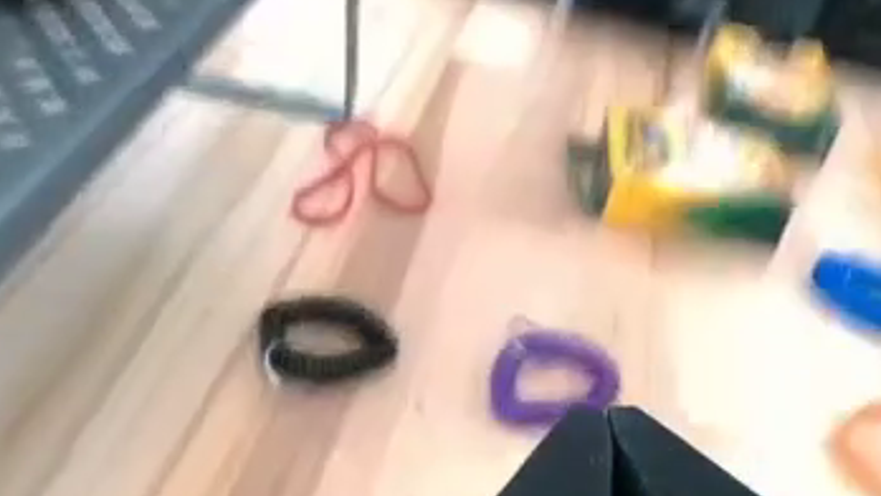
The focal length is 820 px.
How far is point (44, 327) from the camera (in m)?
0.321
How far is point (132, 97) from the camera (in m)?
0.212
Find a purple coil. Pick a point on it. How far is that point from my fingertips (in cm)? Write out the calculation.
Where the fingertips would meet: at (609, 449), depth ≈ 11.0 cm
Purple coil: at (540, 347), depth ≈ 35.4 cm
Ahead = object depth − fingertip depth = 35.4 − 11.0 = 24.4 cm
Right of the fingertips ≈ -0.7 cm
Down from the fingertips ≈ -0.1 cm
Straight-line distance = √(ahead² + right² + down²) = √(24.4² + (-0.7)² + (-0.1)²) = 24.4 cm
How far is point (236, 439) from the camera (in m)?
0.301
